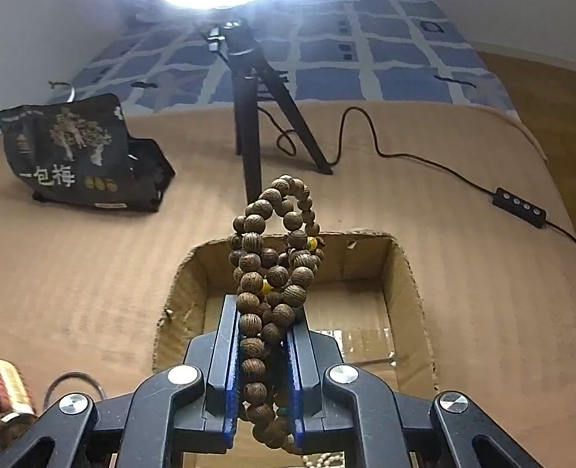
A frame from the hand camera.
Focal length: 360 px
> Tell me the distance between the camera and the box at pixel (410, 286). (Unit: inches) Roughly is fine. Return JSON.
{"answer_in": 10}
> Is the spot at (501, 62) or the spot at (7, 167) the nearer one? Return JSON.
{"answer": "spot at (7, 167)"}
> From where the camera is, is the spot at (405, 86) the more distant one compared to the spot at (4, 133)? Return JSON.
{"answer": true}
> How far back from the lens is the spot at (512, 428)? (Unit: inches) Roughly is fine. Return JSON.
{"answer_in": 8}
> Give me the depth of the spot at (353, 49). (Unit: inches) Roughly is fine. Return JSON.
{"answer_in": 26}
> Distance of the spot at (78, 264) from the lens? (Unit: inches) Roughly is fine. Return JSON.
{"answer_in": 14}
